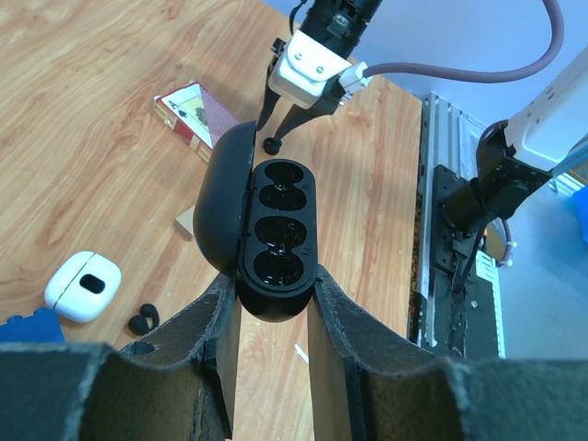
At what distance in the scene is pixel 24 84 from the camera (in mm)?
384

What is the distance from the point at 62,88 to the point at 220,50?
0.228 meters

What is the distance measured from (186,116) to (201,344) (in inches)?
15.50

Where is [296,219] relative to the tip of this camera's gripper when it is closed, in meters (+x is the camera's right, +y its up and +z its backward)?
(0.007, 0.019, 0.020)

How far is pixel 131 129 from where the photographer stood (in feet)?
1.365

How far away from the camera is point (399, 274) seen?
0.485 metres

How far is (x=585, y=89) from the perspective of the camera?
15.49 inches

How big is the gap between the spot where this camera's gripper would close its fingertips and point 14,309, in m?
0.248

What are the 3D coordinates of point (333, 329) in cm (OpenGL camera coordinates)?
(0.9, -2.4, -8.9)

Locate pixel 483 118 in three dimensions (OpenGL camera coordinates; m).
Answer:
(0.375, 0.201, -0.799)

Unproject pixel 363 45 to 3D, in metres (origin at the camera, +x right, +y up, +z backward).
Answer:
(0.128, 0.325, -0.743)

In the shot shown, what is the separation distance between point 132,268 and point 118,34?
1.027ft

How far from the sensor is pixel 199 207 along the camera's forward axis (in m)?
0.123

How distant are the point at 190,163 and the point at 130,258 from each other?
0.131 m

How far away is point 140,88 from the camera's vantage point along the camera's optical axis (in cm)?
44.9

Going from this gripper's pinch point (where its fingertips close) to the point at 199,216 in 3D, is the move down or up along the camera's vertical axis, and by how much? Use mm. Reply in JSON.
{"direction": "up", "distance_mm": 20}

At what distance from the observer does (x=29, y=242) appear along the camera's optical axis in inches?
12.33

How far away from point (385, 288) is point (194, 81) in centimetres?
32.9

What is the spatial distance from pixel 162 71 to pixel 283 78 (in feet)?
0.773

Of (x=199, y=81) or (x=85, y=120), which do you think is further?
(x=199, y=81)

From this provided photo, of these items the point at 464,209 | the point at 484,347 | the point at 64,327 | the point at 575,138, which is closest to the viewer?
the point at 64,327

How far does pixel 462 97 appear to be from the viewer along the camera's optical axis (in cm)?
77.8

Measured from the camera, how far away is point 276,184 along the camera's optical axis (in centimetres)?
14.2

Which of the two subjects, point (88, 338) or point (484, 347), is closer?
point (88, 338)

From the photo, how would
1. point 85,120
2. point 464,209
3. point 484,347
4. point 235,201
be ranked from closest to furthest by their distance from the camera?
point 235,201 → point 85,120 → point 484,347 → point 464,209

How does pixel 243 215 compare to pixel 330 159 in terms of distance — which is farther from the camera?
pixel 330 159

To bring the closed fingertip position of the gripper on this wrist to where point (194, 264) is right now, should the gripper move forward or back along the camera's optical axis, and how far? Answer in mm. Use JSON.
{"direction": "forward", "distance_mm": 221}
